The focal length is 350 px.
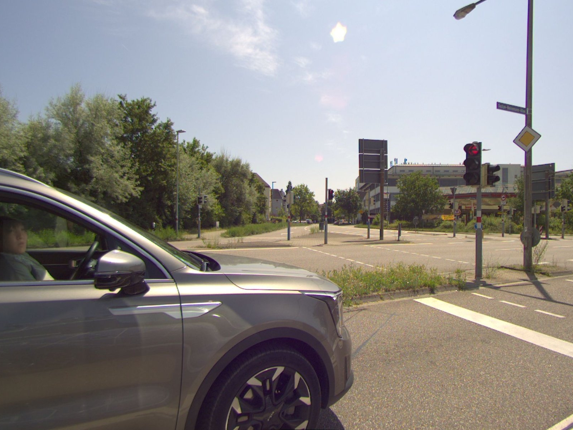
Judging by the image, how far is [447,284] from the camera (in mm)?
7513

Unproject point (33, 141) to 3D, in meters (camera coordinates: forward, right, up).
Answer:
(20.87, -14.41, 4.04)

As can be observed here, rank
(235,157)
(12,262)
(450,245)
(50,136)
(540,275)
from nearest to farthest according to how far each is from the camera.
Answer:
1. (12,262)
2. (540,275)
3. (450,245)
4. (50,136)
5. (235,157)

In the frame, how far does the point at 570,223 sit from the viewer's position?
46.6 meters

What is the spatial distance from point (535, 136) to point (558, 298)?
5.75 m

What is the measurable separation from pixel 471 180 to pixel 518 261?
3913mm

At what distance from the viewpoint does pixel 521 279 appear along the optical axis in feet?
28.0

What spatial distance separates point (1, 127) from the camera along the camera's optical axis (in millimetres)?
18774

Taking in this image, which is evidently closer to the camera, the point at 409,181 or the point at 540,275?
the point at 540,275

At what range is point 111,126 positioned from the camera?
23.9m

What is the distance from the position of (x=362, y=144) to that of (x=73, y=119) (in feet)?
61.0

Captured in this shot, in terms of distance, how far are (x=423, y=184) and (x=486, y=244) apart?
38.9 m

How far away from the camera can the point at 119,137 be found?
2539 centimetres

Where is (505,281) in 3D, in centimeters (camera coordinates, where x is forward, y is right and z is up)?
(824, 528, -153)

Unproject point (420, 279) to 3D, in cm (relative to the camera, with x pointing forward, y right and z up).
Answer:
(745, 290, -133)

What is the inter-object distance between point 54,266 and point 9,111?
22614 millimetres

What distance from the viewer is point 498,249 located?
16.1 m

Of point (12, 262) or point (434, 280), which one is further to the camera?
point (434, 280)

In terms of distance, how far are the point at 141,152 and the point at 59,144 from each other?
231 inches

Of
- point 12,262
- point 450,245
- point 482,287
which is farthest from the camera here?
point 450,245

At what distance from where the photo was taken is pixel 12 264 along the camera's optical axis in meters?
2.35

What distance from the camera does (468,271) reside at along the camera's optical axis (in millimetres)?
9555
